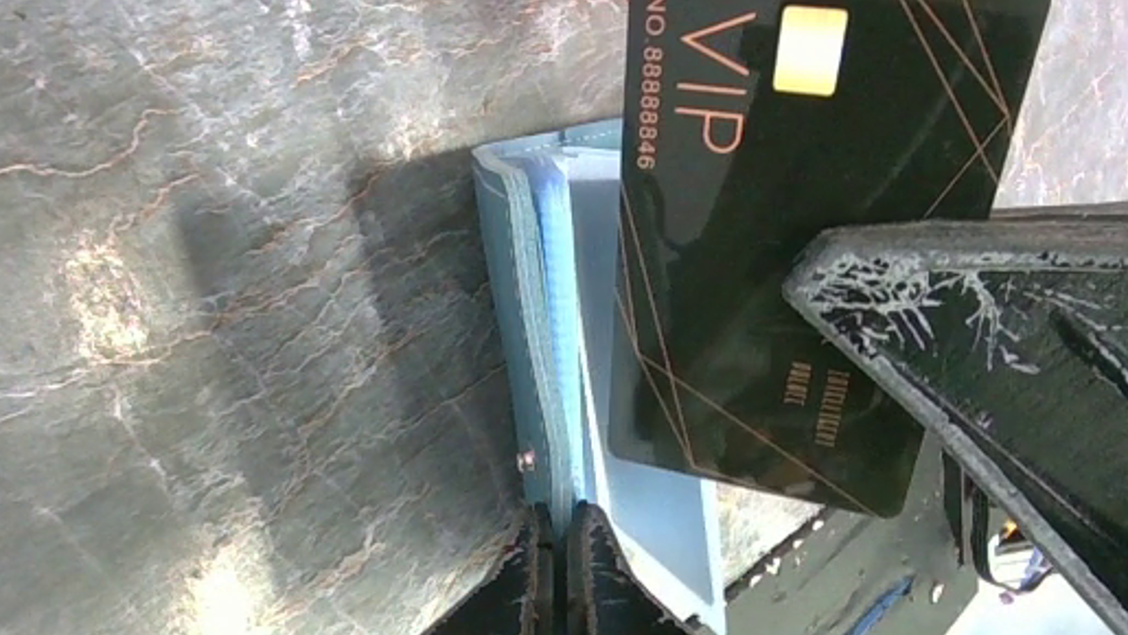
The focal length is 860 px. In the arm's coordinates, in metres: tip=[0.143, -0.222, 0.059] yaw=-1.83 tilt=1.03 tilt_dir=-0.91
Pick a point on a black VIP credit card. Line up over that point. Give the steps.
Black VIP credit card: pixel (807, 220)
Where the gripper would land: (390, 490)
Offset right in the image ≈ 0.014 m
Offset up in the image ≈ 0.050 m
Image right, in the arm's axes = (cos(yaw), sin(yaw)) = (cos(-1.83), sin(-1.83)) = (-0.256, -0.967)
Image up, in the arm's axes = (-sin(yaw), cos(yaw)) = (0.967, -0.256)
Move = offset right * image right + offset up * image up = 0.014 * (-0.256, -0.967) + 0.050 * (0.967, -0.256) = (0.045, -0.026) m
New position = tip + move = (0.143, -0.222) + (0.045, -0.026) = (0.188, -0.248) m
Distance to move = sqrt(0.045^2 + (-0.026)^2) = 0.052 m
Lined up before the move (within 0.02 m)? 0.052 >= 0.02, so no
